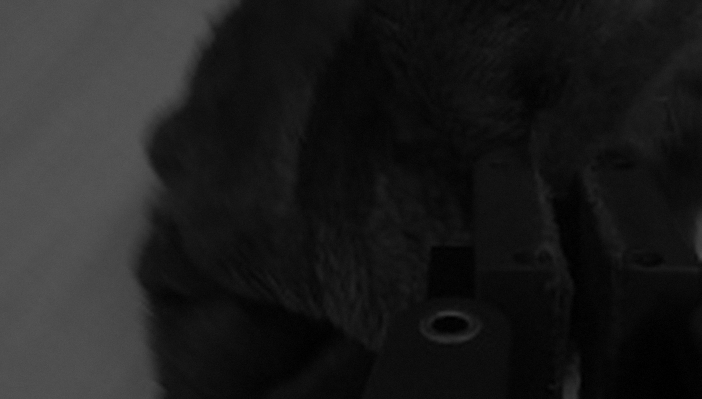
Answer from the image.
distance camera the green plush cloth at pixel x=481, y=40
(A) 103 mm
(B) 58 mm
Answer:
A
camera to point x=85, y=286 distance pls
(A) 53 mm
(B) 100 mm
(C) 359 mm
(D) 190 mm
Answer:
D
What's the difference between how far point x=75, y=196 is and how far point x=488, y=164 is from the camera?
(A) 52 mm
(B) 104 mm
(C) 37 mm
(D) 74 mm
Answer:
B
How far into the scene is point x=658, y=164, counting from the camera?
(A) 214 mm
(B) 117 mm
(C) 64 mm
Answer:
B
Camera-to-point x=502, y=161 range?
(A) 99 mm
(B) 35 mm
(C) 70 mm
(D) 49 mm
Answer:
A
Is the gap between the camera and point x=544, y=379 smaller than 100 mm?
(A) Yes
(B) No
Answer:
A
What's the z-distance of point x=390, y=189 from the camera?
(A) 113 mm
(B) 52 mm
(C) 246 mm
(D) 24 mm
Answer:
A
